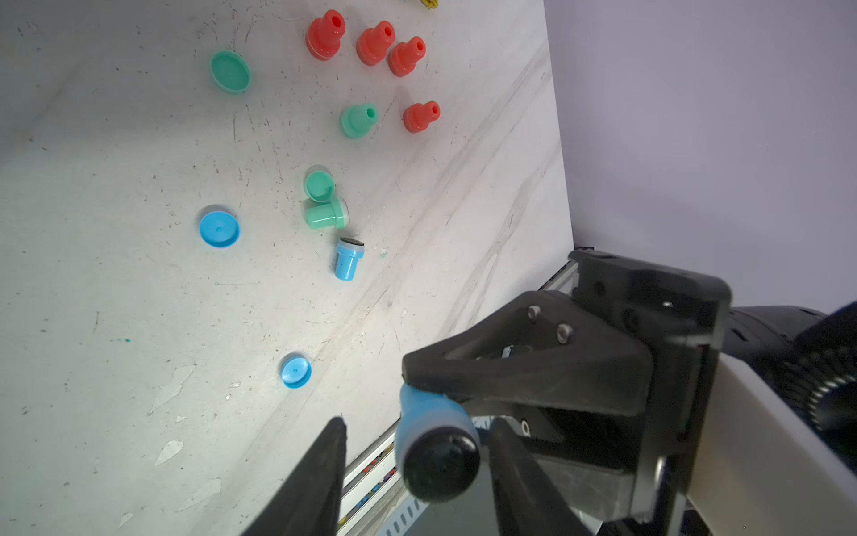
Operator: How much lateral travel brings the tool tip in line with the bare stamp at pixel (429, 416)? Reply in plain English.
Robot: 0.1 inches to the right, more or less.
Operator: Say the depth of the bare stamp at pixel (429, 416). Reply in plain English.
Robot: About 3.7 inches.
